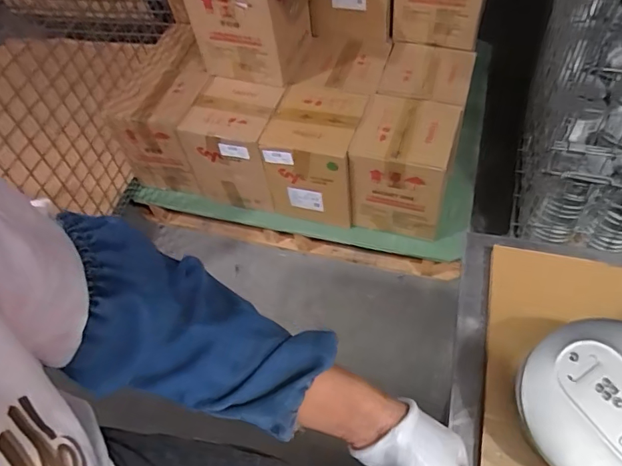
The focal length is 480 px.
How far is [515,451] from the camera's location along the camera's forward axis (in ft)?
1.315

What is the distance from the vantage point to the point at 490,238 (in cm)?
54.6

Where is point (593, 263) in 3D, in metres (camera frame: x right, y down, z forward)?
(0.304, 0.033, 0.495)

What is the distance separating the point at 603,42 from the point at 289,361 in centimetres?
123.3

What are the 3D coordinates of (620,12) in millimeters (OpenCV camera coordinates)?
(749, -534, 1120)

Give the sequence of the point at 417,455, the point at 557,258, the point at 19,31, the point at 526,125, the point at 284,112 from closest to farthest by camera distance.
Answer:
the point at 417,455
the point at 557,258
the point at 284,112
the point at 526,125
the point at 19,31

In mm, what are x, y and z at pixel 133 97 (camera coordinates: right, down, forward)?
(-464, -357, 1283)

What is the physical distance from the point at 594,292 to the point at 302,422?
32.7 cm

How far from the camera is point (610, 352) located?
1.185 feet

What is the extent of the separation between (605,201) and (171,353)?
40.45 inches

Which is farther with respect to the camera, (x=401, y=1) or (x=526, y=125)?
(x=526, y=125)

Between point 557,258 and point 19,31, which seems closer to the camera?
point 557,258

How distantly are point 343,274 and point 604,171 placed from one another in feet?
2.265

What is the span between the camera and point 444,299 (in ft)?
4.068

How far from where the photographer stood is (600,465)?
333mm

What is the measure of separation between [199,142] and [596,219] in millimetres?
962

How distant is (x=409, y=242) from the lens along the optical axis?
4.056 ft

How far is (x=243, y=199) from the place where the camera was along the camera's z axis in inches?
51.54

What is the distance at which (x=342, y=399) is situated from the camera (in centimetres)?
36.3

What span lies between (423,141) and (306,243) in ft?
1.498

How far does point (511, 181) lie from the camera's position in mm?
1501

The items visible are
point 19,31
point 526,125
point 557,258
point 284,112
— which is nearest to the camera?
point 557,258

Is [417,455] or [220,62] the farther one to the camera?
[220,62]
